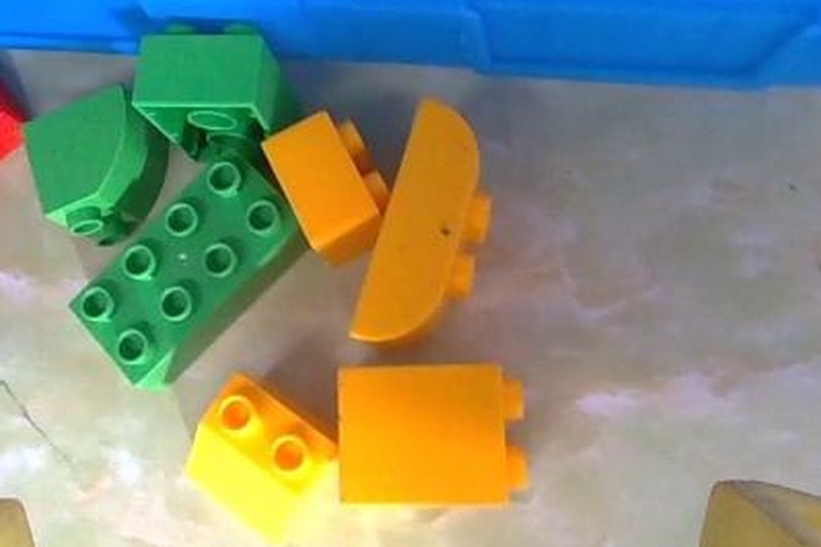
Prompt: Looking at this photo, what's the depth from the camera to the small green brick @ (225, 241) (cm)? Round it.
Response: 22 centimetres.

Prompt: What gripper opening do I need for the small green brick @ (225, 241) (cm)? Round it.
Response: 4 centimetres.

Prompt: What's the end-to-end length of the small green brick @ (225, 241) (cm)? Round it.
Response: 6 centimetres.

